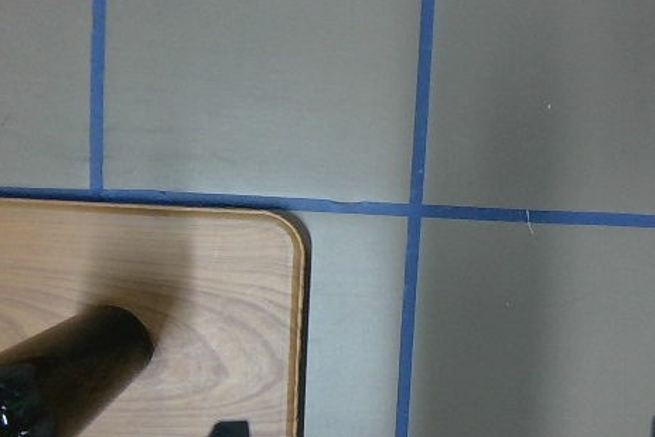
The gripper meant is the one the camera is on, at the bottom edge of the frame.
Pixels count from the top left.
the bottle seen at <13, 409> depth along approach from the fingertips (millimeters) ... 151
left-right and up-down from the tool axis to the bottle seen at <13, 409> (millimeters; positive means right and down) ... [-200, 63]
